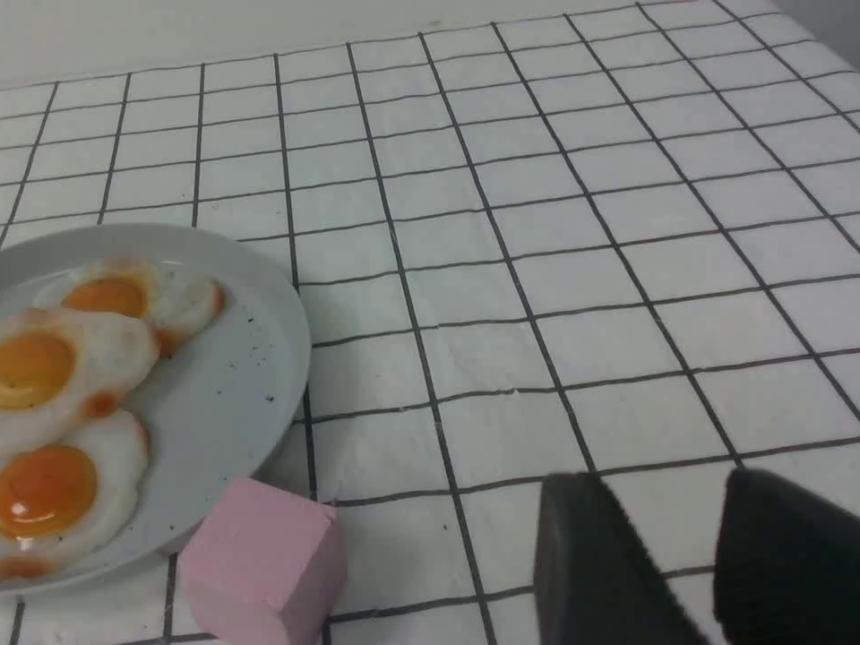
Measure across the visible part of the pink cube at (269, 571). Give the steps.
Real size ≈ 5.0 cm
Opposite edges: (188, 543), (337, 595)
Apparent size = √((337 - 188)² + (595 - 543)²) = 158 px
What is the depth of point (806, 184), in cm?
38.7
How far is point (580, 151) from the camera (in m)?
0.42
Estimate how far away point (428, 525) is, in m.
0.27
